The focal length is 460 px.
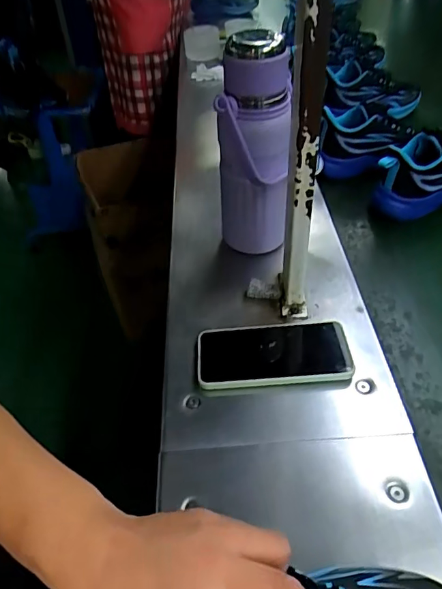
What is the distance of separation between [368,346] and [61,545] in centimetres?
36.8

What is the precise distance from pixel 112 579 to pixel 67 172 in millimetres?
1448

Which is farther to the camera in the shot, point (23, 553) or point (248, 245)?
point (248, 245)

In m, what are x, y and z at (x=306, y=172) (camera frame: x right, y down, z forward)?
(0.080, -0.114, 0.430)

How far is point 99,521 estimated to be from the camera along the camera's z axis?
0.816 ft

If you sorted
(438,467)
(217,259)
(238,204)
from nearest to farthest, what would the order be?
(438,467), (238,204), (217,259)

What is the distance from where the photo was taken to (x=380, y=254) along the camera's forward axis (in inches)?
26.41

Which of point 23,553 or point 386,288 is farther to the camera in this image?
point 386,288

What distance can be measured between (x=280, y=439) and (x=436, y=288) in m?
0.340

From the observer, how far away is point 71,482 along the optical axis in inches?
10.52

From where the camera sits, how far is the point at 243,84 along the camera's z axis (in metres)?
0.503

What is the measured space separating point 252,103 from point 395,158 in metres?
0.261

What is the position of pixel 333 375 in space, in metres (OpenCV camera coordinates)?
(0.116, 0.084, 0.474)

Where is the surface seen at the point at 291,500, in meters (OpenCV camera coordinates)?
(0.065, 0.190, 0.425)

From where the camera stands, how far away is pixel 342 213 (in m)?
0.724

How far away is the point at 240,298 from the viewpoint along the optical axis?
583 mm

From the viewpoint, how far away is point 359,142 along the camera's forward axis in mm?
747

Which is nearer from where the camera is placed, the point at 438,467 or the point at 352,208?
the point at 438,467

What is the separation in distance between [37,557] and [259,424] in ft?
0.834

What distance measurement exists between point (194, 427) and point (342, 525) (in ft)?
0.524

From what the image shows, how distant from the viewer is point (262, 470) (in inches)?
17.07

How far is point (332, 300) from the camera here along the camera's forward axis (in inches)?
22.05

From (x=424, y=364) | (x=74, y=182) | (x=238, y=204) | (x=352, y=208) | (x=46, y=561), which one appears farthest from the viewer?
(x=74, y=182)
